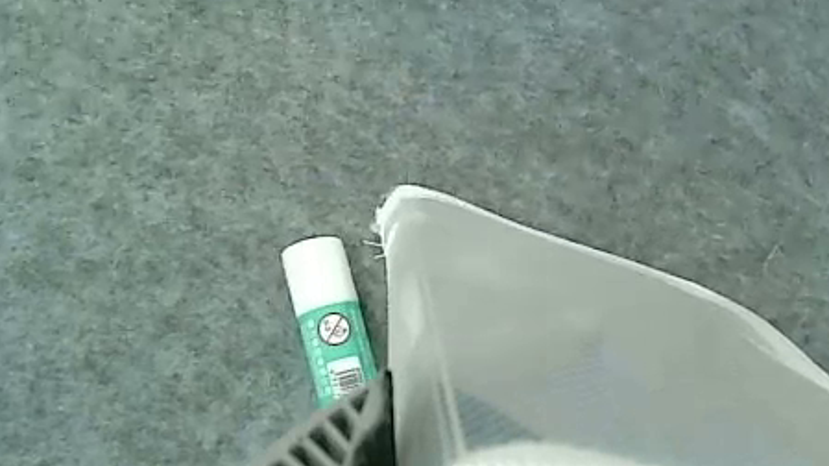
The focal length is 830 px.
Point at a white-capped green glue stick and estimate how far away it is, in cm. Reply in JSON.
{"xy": [316, 269], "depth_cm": 28.2}
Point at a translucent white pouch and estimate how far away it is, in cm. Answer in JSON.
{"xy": [584, 392], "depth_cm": 27.3}
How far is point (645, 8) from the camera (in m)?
0.387
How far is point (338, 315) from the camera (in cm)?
27.8
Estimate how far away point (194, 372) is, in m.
0.273
